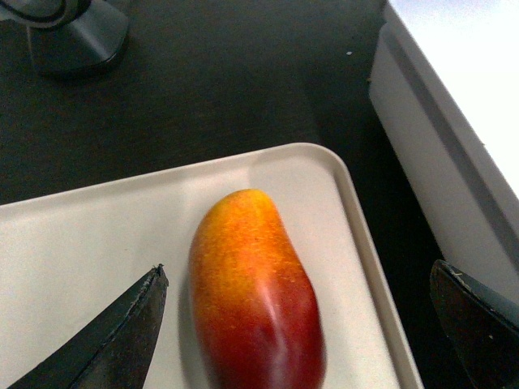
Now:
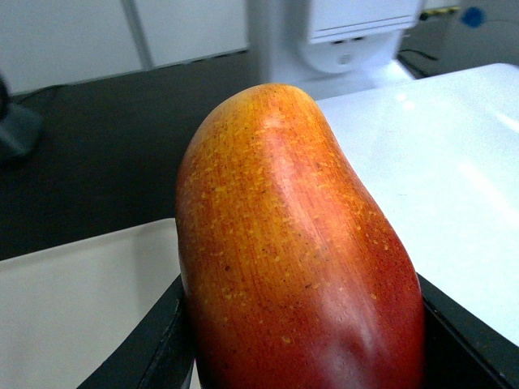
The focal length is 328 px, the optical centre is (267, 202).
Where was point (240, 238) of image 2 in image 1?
moved
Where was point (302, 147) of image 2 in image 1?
moved
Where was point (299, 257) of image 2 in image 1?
moved
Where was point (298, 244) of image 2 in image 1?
moved
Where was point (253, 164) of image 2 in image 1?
moved
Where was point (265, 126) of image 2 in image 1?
moved
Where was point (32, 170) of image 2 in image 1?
[117, 80]
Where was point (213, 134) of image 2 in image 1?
moved
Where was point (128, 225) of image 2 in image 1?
[236, 151]
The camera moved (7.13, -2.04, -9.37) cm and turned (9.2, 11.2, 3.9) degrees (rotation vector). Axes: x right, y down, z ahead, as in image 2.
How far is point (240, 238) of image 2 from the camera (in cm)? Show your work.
Match in image 1: it moved, so can't triangulate
Depth ≈ 6.7 cm
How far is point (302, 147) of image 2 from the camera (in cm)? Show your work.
Match in image 1: it moved, so can't triangulate
Depth ≈ 8.0 cm
